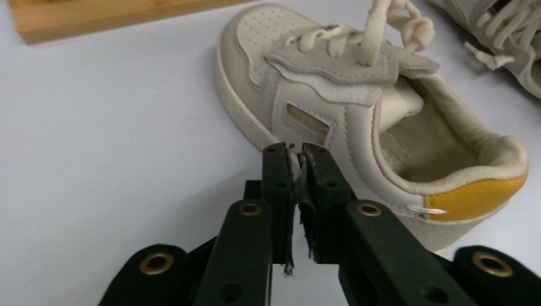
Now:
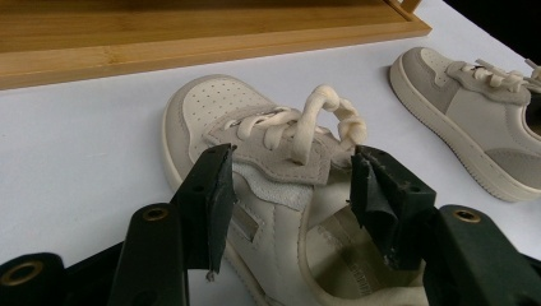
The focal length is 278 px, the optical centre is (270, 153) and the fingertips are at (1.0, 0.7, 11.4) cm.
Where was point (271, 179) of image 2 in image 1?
[339, 82]
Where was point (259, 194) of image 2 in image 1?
[329, 98]
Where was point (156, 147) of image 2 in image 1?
[211, 81]
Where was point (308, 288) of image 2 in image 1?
[384, 177]
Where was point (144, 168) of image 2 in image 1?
[203, 101]
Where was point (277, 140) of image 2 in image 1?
[341, 48]
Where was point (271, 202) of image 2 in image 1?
[342, 103]
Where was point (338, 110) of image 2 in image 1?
[396, 17]
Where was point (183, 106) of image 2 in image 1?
[237, 34]
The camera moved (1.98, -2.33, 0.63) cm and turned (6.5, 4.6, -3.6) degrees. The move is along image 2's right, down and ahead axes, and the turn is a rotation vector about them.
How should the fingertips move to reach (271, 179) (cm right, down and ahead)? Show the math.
In image 1: (339, 82)
Lens distortion: small
Corrected for the turn = (339, 82) rotated by (-6.5, -4.6, 3.6) degrees = (318, 119)
Parallax in y = 119 − 179 = -60 px
Pixels from centre = 119 − 153 = -34 px
Depth = (focal length × move down − pixels from centre × move ahead) / parallax = (278 × (-2.33) − (-34) × 0.63) / (-60) = (-647.74 − (-21.42)) / (-60) = -626.32 / (-60) = 10.4 cm
Right of the camera = (x − centre x) × depth / focal length = (271 − 270) × 10.4 / 278 = 0.0 cm
Down from the camera = (y − centre y) × depth / focal length = (179 − 153) × 10.4 / 278 = 1.0 cm
From the fingertips = (right, down, depth) − fingertips = (0.0, 1.0, 10.4) − (1.0, 0.7, 11.4) = (-1.0, 0.3, -1.0) cm
Would closing now pinch that exact spot? yes
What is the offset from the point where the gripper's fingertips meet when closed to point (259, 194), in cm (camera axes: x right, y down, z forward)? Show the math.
In image 1: (329, 98)
Lens distortion: small
Corrected for the turn = (329, 98) rotated by (-6.5, -4.6, 3.6) degrees = (308, 134)
Parallax in y = 134 − 194 = -60 px
Pixels from centre = 134 − 153 = -19 px
Depth = (focal length × move down − pixels from centre × move ahead) / parallax = (278 × (-2.33) − (-19) × 0.63) / (-60) = (-647.74 − (-11.97)) / (-60) = -635.77 / (-60) = 10.6 cm
Right of the camera = (x − centre x) × depth / focal length = (259 − 270) × 10.6 / 278 = -0.4 cm
Down from the camera = (y − centre y) × depth / focal length = (194 − 153) × 10.6 / 278 = 1.6 cm
From the fingertips = (right, down, depth) − fingertips = (-0.4, 1.6, 10.6) − (1.0, 0.7, 11.4) = (-1.4, 0.9, -0.8) cm
Would closing now pinch that exact spot? yes
